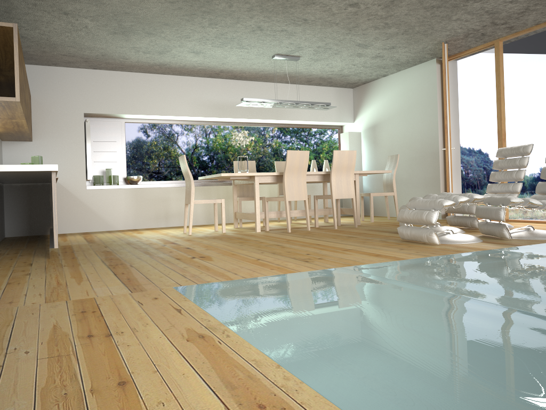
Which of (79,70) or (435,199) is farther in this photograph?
(79,70)

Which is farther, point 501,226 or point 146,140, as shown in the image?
point 146,140

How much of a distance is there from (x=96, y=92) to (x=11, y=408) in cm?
664

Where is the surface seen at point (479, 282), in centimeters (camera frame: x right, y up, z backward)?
(108, -48, -248)

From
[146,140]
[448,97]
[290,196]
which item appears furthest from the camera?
[146,140]

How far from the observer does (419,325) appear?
175 cm

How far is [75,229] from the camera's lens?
7.01m

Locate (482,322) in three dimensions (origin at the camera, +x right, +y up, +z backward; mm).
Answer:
(779, -490, -1759)

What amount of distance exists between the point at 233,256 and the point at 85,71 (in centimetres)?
473

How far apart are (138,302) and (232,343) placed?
0.85 meters

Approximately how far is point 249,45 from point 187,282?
4.27m

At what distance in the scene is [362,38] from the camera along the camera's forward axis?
612cm

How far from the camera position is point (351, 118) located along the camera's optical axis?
30.0 ft

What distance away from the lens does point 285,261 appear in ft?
11.3

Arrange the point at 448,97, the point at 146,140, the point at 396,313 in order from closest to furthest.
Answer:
the point at 396,313 → the point at 448,97 → the point at 146,140

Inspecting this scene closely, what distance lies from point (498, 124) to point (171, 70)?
4.82 metres

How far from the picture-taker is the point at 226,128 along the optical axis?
27.9 ft

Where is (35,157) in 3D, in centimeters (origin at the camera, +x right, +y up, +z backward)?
(-294, 42, -585)

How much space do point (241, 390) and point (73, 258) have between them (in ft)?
10.8

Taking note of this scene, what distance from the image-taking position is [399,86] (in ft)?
26.1

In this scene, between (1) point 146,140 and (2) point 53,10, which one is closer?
(2) point 53,10

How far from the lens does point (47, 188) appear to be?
686 cm

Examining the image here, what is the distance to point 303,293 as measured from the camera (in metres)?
2.35
